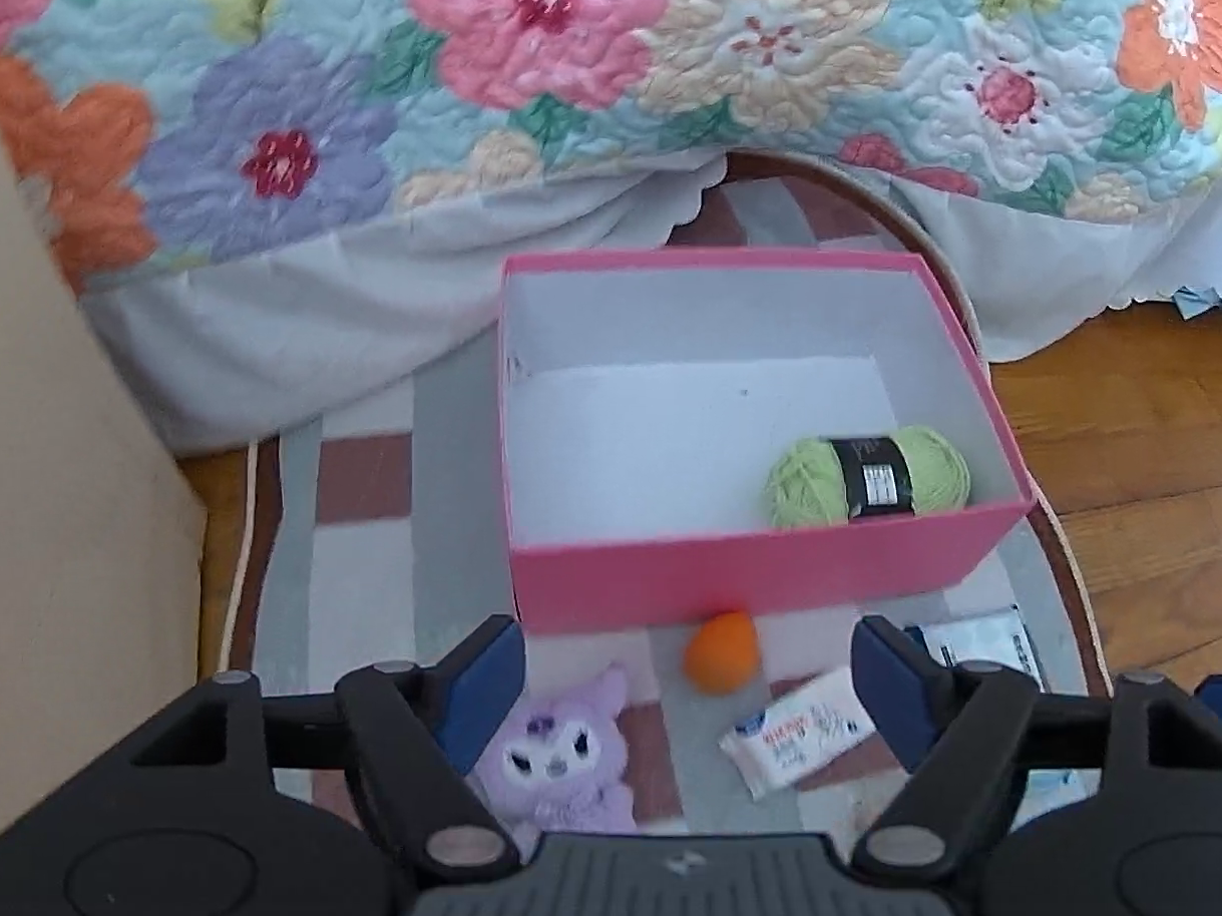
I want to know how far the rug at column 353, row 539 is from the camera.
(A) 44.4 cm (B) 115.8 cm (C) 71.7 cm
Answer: (A) 44.4 cm
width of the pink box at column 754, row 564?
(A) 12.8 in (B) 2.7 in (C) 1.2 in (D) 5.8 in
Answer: (A) 12.8 in
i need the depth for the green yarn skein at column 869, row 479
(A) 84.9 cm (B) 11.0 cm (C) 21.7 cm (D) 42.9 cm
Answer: (D) 42.9 cm
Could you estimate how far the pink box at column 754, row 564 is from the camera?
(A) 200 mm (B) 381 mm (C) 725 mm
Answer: (B) 381 mm
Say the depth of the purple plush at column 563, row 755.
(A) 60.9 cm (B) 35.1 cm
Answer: (B) 35.1 cm
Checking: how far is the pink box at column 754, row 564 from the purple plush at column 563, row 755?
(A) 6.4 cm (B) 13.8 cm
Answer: (B) 13.8 cm
